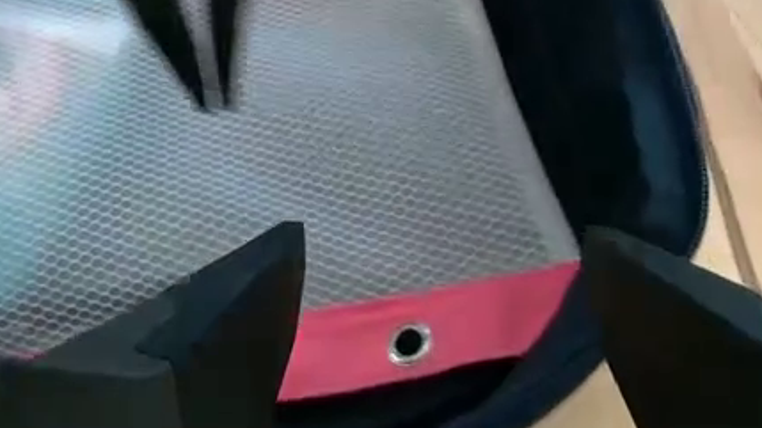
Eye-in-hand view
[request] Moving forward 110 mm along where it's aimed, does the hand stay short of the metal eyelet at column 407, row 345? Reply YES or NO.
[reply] NO
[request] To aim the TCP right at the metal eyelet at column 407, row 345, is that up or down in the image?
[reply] down
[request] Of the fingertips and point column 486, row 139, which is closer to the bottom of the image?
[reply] the fingertips
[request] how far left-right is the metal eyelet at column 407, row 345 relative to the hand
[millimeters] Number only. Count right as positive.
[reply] -6
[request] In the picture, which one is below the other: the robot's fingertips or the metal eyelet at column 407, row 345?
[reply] the metal eyelet at column 407, row 345
